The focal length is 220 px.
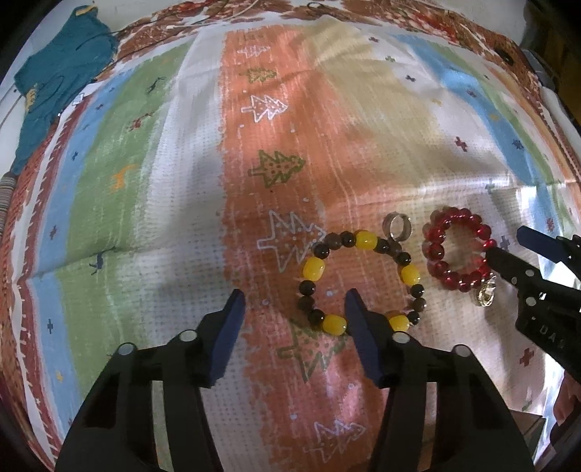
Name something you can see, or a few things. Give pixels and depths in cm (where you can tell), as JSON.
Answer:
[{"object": "patterned striped cloth", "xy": [181, 181], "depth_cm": 15.2}, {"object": "yellow-and-dark bead bracelet", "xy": [410, 272]}, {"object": "teal garment", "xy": [54, 84]}, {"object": "red bead bracelet", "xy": [435, 250]}, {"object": "silver ring", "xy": [398, 227]}]

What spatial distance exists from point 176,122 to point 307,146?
0.433ft

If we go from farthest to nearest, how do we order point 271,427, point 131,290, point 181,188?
1. point 181,188
2. point 131,290
3. point 271,427

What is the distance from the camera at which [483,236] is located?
0.136m

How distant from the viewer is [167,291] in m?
0.122

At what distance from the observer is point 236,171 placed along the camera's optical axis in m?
0.157

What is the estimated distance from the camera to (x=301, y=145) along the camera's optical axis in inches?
6.46

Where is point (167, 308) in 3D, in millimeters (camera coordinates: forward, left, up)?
(119, 79, -43)

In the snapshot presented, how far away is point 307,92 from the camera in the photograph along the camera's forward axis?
18.5 centimetres

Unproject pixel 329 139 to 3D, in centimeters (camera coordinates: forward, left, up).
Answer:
(16.4, -2.8, 8.0)

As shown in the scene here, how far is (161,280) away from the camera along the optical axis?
0.123m

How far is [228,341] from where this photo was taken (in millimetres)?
85

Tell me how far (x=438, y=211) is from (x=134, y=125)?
30.9 cm

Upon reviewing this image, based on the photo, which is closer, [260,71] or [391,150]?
[391,150]

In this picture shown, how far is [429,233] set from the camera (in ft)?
0.459

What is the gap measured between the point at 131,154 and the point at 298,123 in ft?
0.532

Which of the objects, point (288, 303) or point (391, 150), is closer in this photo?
point (288, 303)

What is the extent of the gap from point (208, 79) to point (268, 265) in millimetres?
224
